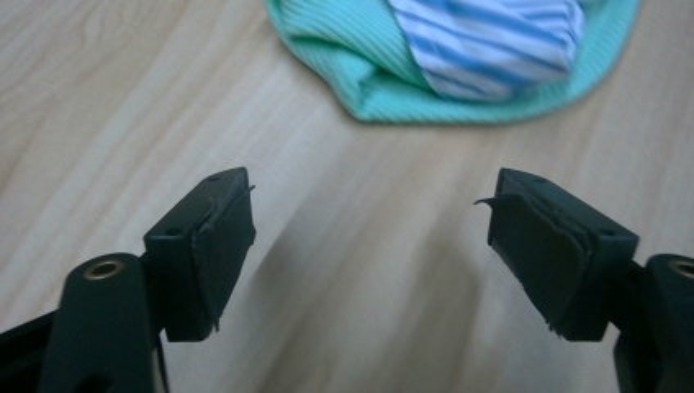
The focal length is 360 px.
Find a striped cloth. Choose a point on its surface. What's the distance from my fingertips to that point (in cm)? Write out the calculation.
Where the fingertips would meet: pixel (378, 203), depth ≈ 11.2 cm
Striped cloth: pixel (493, 46), depth ≈ 12.2 cm
Ahead = object depth - fingertip depth = 12.2 - 11.2 = 1.0 cm
Right of the fingertips ≈ 4.0 cm
Down from the fingertips ≈ -5.4 cm
Straight-line distance = √(ahead² + right² + down²) = √(1.0² + 4.0² + (-5.4)²) = 6.8 cm
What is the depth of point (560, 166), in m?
0.127
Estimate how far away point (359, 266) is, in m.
0.112
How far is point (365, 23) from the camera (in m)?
0.126
